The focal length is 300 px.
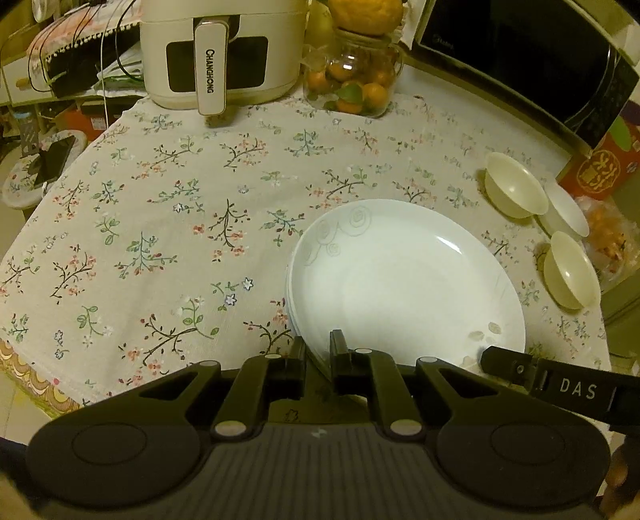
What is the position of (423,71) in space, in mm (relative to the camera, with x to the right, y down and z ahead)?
(199, -374, 440)

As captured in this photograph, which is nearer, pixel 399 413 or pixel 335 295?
pixel 399 413

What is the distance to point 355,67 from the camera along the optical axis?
337mm

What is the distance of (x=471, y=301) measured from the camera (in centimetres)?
20.3

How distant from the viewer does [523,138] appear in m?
0.47

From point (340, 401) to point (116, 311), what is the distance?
180 mm

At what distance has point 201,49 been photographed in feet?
0.72

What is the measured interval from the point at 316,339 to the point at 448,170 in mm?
318

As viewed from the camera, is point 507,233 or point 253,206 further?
point 507,233

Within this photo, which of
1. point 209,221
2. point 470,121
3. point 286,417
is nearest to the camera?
point 286,417

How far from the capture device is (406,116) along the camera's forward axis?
41.5 cm

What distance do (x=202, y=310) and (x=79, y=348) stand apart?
0.11 m

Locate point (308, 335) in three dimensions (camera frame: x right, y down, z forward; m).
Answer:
(-0.005, 0.035, 0.159)

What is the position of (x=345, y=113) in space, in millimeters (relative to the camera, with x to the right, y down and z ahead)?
(39, -218, 368)

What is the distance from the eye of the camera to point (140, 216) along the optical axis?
0.777 feet

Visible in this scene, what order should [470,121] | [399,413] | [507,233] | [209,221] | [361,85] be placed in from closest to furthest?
[399,413], [209,221], [507,233], [361,85], [470,121]

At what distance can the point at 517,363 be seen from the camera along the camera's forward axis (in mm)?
140

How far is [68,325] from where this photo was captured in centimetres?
17.3

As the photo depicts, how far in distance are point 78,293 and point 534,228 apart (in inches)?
21.57

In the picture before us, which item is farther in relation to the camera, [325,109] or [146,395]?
[325,109]

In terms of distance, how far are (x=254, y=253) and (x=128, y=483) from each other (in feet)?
0.69

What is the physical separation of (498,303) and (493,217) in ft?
0.63

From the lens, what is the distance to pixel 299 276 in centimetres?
18.2
